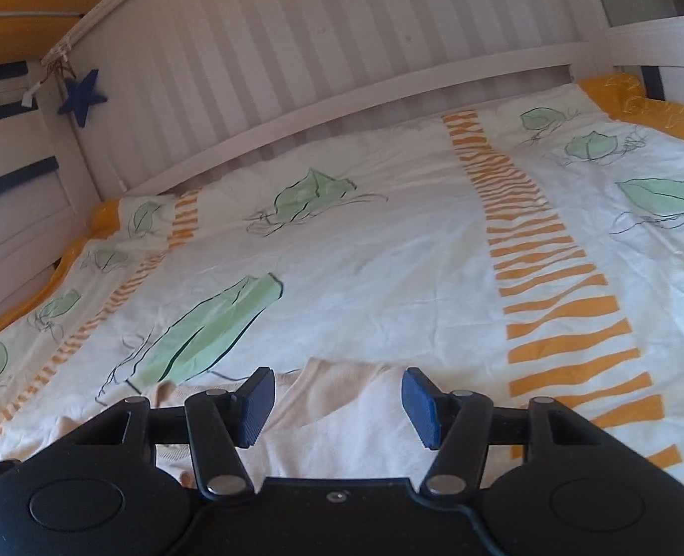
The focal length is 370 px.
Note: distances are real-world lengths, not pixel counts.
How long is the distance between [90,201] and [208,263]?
917mm

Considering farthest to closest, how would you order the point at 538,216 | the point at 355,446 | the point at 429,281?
the point at 538,216
the point at 429,281
the point at 355,446

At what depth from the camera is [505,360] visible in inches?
9.35

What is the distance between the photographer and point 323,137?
1.08 metres

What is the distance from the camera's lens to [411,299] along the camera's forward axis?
35.2 cm

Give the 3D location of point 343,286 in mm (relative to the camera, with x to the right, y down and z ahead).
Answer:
(1, 10, 423)

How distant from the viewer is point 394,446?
194 mm

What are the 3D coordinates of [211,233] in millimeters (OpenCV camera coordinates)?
(-356, -122, 967)

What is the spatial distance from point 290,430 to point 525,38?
46.56 inches

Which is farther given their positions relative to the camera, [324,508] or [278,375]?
[278,375]

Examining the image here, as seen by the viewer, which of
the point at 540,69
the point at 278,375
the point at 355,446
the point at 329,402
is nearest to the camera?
the point at 355,446

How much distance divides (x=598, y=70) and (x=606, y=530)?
118.5 cm

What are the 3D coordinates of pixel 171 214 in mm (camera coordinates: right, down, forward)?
(-531, -201, 1068)

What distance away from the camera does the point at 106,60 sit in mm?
1025

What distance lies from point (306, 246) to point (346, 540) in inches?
22.52

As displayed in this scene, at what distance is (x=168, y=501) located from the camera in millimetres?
47

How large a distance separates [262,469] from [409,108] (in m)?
1.04

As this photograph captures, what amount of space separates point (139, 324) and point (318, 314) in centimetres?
40.2

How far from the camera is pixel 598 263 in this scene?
0.922 feet

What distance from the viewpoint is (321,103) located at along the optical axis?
1.01m

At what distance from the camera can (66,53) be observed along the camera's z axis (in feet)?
2.88

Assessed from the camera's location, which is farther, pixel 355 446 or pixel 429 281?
pixel 429 281

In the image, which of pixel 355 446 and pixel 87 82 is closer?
pixel 355 446
